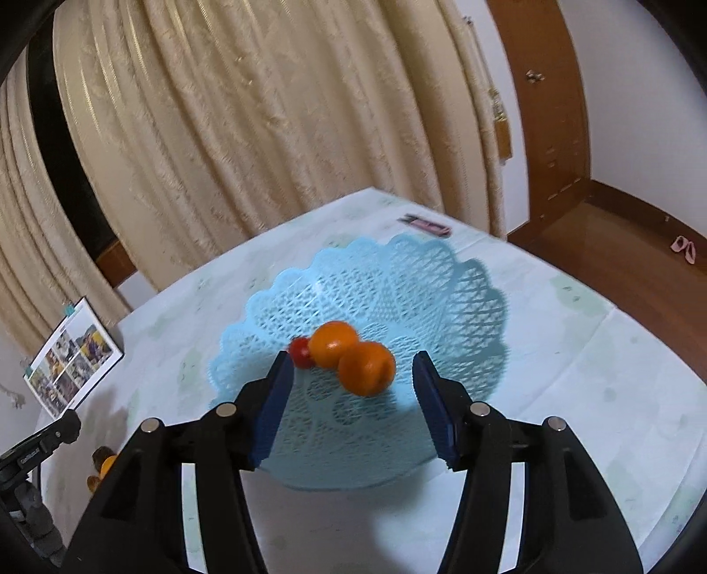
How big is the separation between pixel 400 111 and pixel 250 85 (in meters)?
0.42

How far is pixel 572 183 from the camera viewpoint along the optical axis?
1312 millimetres

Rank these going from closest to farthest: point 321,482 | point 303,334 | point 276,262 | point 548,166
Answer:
1. point 321,482
2. point 303,334
3. point 276,262
4. point 548,166

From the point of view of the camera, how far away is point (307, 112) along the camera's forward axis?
63.1 centimetres

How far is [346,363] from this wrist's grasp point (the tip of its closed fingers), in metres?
0.05

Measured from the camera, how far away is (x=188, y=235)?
0.59m

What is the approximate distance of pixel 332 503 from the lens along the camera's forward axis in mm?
132

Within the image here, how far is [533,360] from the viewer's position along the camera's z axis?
0.16 m

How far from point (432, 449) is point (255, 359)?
0.16 meters

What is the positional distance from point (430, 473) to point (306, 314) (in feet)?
0.58

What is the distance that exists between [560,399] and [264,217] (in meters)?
0.70

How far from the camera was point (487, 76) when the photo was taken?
2.441 ft

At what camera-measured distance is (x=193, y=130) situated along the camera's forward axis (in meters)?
0.54

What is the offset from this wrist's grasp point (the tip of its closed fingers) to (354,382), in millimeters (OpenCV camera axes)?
(1, 23, 39)

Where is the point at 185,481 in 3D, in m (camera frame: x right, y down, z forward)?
(-0.146, 0.169, 0.161)

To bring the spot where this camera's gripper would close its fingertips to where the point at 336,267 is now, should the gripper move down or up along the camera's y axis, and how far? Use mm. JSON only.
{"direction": "up", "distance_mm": 58}

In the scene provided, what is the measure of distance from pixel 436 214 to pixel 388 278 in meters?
0.18

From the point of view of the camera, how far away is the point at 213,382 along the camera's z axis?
0.566ft

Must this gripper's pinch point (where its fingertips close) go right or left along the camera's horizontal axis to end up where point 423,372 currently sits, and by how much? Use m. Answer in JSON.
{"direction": "right", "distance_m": 0.027}

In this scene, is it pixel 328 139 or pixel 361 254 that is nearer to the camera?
pixel 361 254

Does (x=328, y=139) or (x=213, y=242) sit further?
(x=328, y=139)

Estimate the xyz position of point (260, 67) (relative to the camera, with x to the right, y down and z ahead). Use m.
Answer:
(-0.207, -0.507, 0.440)

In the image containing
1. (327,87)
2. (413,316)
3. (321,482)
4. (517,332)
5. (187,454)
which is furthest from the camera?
(327,87)

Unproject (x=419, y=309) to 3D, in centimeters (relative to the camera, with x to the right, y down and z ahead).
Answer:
(5.8, 1.7, 22.5)

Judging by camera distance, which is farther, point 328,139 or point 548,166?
point 548,166

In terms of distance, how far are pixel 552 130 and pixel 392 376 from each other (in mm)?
1727

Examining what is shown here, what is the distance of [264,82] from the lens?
468mm
